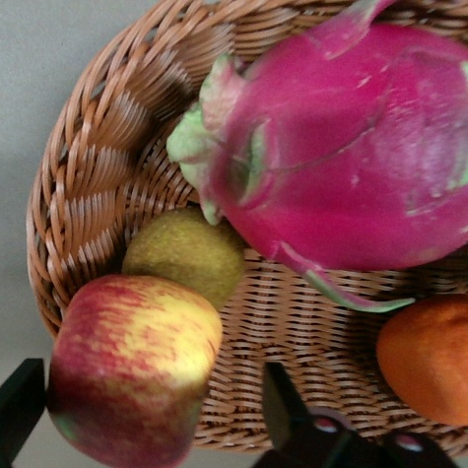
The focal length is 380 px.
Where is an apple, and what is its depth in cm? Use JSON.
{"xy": [139, 339], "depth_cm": 12.5}
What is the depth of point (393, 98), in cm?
11.4
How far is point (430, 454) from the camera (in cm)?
9.3
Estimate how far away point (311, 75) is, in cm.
12.3
